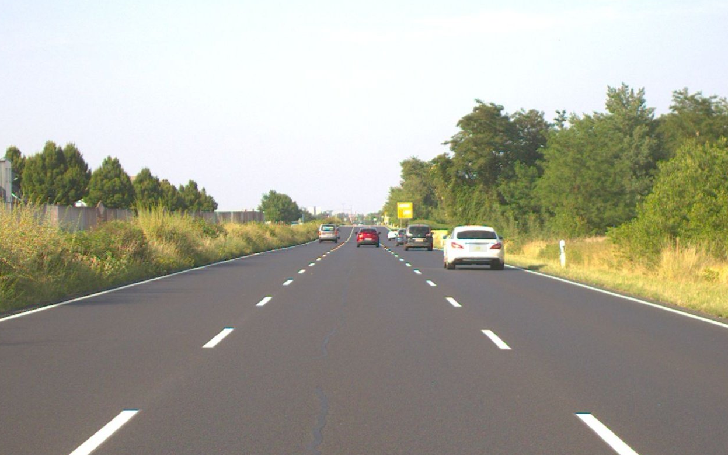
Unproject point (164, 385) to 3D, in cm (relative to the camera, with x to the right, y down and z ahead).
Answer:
(-178, 141, 1789)

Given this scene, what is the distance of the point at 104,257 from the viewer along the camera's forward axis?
145 feet

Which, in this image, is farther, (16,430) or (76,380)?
(76,380)

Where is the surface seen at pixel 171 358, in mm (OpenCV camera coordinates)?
(-2037, 1383, 21225)

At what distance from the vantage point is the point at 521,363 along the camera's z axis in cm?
2080

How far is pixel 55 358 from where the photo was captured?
21290 millimetres

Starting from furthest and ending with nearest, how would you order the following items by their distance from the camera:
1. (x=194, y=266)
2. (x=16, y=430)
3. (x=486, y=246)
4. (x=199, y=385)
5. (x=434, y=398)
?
(x=486, y=246) > (x=194, y=266) > (x=199, y=385) > (x=434, y=398) > (x=16, y=430)

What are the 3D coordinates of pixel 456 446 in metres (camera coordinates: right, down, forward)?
(0.62, 1.46, 13.41)

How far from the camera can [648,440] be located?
1361 centimetres

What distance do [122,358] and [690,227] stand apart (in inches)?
1992

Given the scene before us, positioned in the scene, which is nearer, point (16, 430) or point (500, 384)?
point (16, 430)

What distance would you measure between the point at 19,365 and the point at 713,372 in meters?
6.98

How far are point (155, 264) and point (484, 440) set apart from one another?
40147 mm

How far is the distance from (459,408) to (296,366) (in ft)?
14.1

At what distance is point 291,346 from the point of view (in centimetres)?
2362

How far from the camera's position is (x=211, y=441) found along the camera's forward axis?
1353 centimetres

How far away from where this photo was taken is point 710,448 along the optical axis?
1348cm

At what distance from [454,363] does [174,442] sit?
24.9 feet

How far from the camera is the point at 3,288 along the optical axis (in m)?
33.4

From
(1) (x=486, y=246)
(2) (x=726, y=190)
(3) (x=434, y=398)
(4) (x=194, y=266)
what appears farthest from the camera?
(2) (x=726, y=190)

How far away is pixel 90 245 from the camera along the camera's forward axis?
1861 inches

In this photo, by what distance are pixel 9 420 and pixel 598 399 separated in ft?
16.7

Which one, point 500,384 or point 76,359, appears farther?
point 76,359
